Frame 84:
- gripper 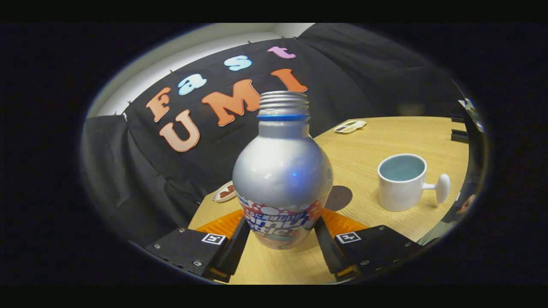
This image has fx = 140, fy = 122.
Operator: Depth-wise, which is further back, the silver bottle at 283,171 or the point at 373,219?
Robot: Probably the point at 373,219.
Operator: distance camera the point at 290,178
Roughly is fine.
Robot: Estimated at 7 cm.
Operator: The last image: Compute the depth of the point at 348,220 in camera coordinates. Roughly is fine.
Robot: Maybe 10 cm.
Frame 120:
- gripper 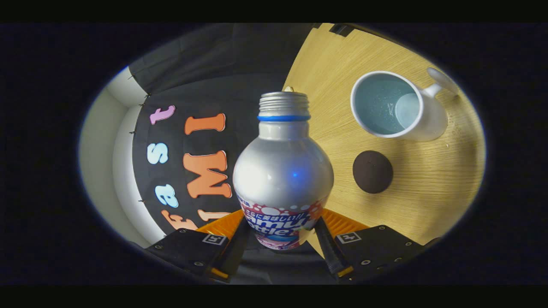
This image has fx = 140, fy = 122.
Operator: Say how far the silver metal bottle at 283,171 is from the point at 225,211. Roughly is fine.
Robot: Around 72 cm.
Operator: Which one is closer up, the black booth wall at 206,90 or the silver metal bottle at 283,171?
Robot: I'd say the silver metal bottle.
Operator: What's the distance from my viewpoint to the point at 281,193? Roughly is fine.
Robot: Approximately 7 cm.
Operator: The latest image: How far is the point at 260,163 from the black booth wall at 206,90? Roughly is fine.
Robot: Estimated: 76 cm.
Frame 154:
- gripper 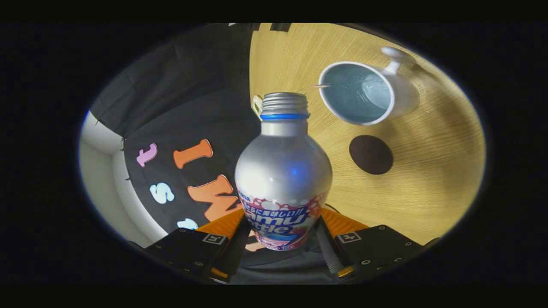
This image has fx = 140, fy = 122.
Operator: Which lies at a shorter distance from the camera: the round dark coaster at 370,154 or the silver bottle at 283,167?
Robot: The silver bottle.
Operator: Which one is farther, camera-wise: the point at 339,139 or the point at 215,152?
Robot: Looks like the point at 215,152.
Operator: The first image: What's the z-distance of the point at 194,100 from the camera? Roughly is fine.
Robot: 59 cm or so.
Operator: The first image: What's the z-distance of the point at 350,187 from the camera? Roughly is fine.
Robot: The point at 350,187 sits about 24 cm away.
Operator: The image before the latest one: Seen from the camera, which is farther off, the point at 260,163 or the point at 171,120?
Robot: The point at 171,120 sits farther back.
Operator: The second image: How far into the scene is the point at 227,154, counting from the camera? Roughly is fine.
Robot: Somewhere near 65 cm.
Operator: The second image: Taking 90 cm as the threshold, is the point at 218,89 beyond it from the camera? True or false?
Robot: False.
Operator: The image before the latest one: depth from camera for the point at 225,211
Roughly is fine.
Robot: Roughly 66 cm from the viewpoint.
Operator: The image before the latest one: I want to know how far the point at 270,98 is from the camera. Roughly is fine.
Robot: That's 7 cm.
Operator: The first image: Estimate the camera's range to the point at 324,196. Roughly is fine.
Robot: Around 9 cm.
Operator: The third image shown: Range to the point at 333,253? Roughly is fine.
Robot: Around 6 cm.
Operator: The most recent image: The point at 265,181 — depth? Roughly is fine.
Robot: It's about 7 cm away.
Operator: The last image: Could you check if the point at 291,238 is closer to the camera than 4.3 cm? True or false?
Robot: False.
